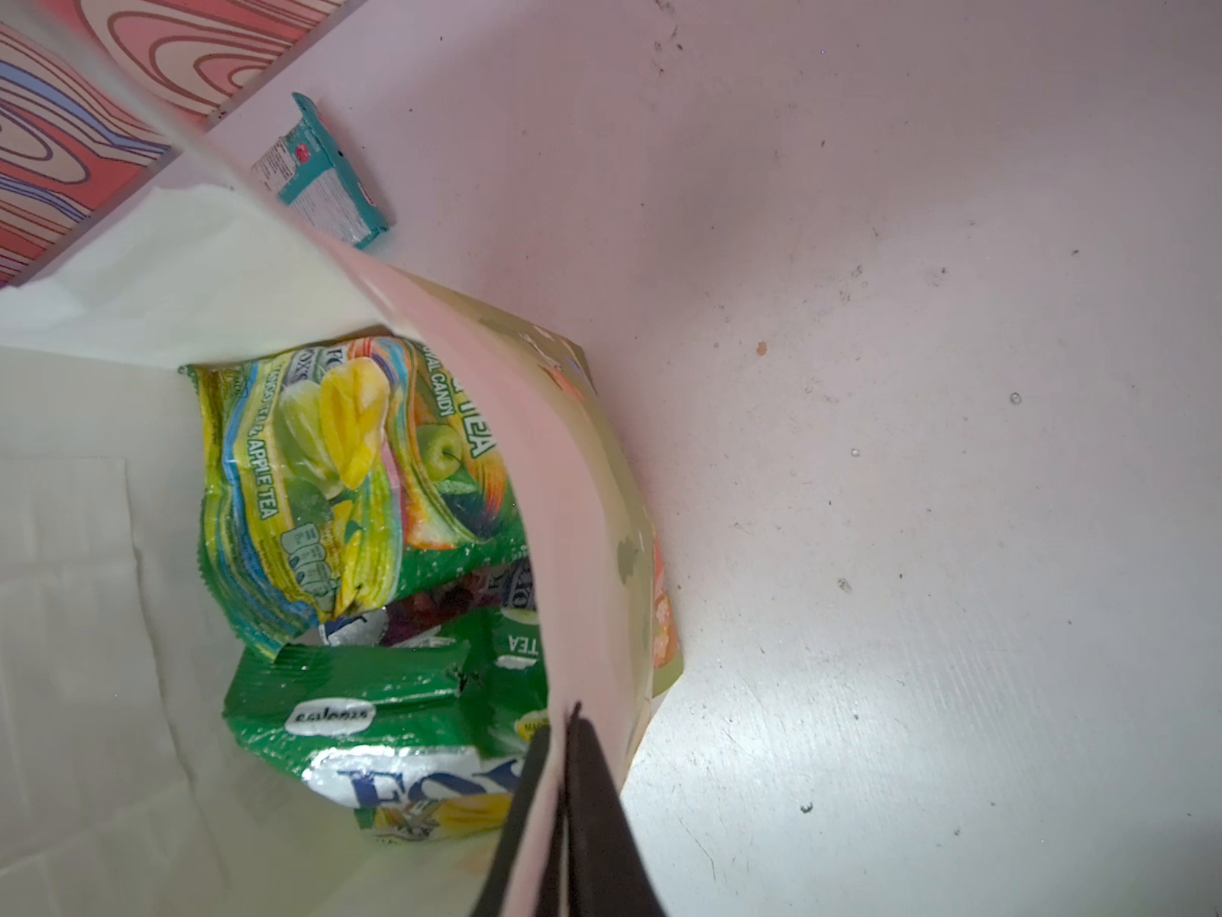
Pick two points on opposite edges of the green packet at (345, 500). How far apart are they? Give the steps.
Actual size ≈ 10.1 cm
Opposite edges: (285, 352), (387, 603)
Size in the image = √((387 − 285)² + (603 − 352)²) = 271 px
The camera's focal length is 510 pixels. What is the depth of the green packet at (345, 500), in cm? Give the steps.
Distance from the camera = focal length × actual size ÷ size in the image = 510 × 10.1 ÷ 271 = 19.0 cm
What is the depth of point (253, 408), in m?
0.200
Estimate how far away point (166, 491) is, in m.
0.207
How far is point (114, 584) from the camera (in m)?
0.188
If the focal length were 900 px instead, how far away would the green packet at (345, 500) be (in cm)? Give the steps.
Distance from the camera = focal length × actual size ÷ size in the image = 900 × 10.1 ÷ 271 = 33.5 cm
